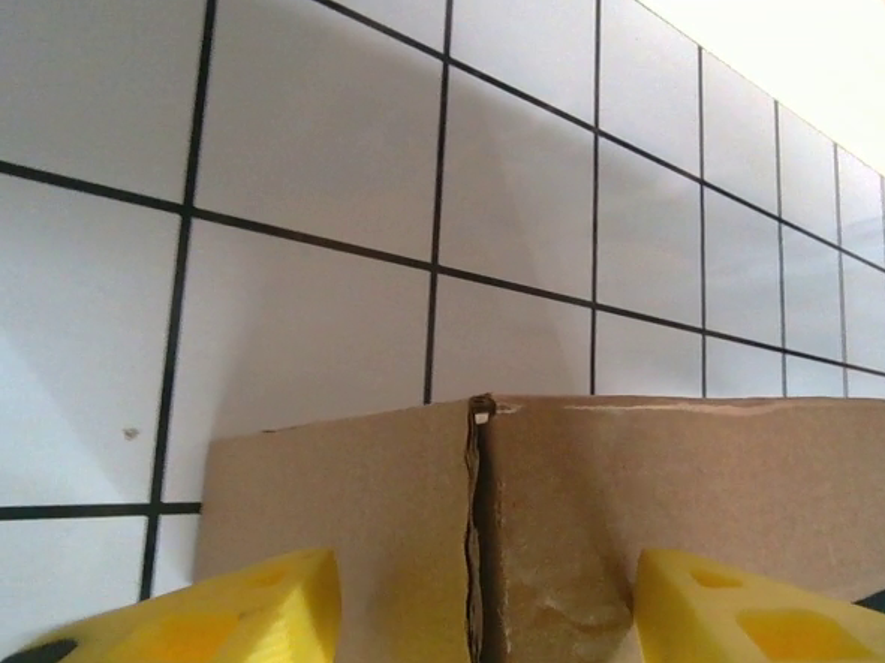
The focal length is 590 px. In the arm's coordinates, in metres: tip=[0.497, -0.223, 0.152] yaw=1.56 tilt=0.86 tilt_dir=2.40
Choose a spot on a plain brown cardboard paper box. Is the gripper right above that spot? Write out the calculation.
Plain brown cardboard paper box: at (780, 488)
Going straight down, the gripper lands at: (485, 576)
Error right in the image ≈ 0.064 m
Error up in the image ≈ 0.012 m
Image right, in the arm's axes = (cos(yaw), sin(yaw)) = (cos(1.56), sin(1.56)) = (0.011, 1.000)
Image up, in the arm's axes = (-sin(yaw), cos(yaw)) = (-1.000, 0.011)
Move = error right × image right + error up × image up = 0.064 × (0.011, 1.000) + 0.012 × (-1.000, 0.011) = (-0.011, 0.064) m
Target = tip + move = (0.497, -0.223) + (-0.011, 0.064) = (0.486, -0.159) m
Length of the move = √((-0.011)² + 0.064²) = 0.065 m
Lined up (within 0.02 m)? 0.065 ≥ 0.02, so no
